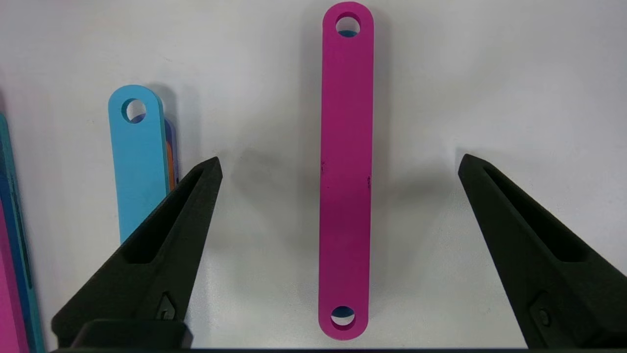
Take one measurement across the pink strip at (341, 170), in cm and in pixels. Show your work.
Actual size ≈ 1.9 cm
Edges: (320, 170), (372, 171)
Size in pixels = √((372 − 320)² + (171 − 170)²) = 52 px
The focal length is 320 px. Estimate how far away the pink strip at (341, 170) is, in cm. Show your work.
Distance = focal length × actual size / size in pixels = 320 × 1.9 / 52 = 11.7 cm
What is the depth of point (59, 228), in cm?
13.7
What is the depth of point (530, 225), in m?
0.090
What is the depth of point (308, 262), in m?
0.133
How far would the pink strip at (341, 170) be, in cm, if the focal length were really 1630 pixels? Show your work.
Distance = focal length × actual size / size in pixels = 1630 × 1.9 / 52 = 59.6 cm
